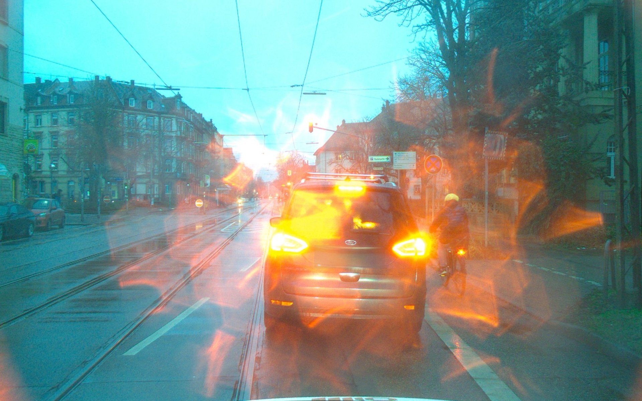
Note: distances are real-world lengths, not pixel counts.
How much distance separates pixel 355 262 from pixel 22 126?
126ft

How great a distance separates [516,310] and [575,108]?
50.1 feet

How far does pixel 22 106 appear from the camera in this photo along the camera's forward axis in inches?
1462

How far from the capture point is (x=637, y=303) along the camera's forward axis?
6816mm

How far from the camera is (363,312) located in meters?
5.40

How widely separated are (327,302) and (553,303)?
464 cm

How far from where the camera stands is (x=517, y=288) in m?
9.86

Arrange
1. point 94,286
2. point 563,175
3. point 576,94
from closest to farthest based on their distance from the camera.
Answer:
point 94,286 → point 563,175 → point 576,94

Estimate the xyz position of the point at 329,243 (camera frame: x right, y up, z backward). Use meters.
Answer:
(0.03, -0.45, -5.50)

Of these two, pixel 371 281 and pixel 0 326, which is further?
pixel 0 326

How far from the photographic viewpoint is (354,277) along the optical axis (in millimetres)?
5496

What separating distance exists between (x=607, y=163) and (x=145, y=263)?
18603 mm

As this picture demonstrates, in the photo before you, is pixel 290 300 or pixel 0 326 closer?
pixel 290 300

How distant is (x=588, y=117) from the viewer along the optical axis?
20.9 metres

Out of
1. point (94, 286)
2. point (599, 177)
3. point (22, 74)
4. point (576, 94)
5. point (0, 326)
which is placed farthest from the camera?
point (22, 74)

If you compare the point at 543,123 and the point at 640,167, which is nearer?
the point at 640,167

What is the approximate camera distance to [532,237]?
20182 mm

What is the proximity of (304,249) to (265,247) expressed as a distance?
40 cm

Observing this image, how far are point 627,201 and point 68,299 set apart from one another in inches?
314

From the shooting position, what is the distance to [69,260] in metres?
13.3

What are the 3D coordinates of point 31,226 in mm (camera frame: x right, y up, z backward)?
(-12992, -1205, -23813)

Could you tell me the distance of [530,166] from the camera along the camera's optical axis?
55.5ft

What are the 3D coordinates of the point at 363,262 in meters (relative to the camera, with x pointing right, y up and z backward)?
(0.38, -0.64, -5.52)
